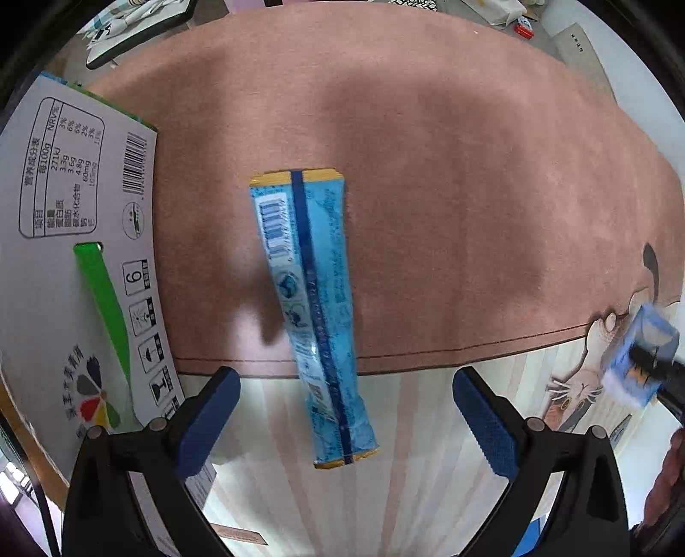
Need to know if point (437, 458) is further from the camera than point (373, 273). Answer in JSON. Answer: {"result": true}
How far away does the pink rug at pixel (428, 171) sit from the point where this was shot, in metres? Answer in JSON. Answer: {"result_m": 0.121}
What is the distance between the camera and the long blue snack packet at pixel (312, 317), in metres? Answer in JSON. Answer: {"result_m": 0.117}
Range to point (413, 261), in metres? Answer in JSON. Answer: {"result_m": 0.132}
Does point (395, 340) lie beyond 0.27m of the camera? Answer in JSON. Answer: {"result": false}
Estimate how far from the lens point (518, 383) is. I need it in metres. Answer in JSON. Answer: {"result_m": 0.156}
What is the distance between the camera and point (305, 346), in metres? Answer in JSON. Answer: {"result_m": 0.122}
